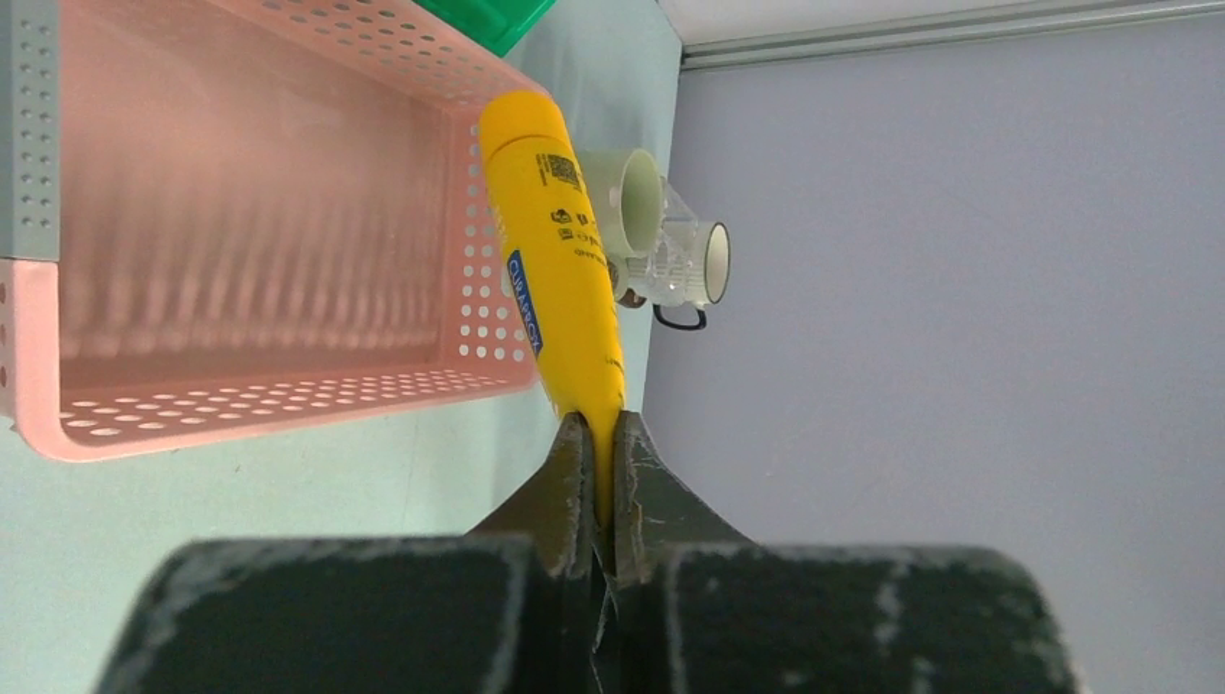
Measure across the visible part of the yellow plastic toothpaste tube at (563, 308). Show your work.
Real size ~ 2.3 cm
Opposite edges: (523, 319), (612, 296)
Size in the image = sqrt((612 - 523)**2 + (319 - 296)**2) = 92 px
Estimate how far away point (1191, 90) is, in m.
0.694
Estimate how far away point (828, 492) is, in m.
0.821
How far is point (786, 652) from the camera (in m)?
0.031
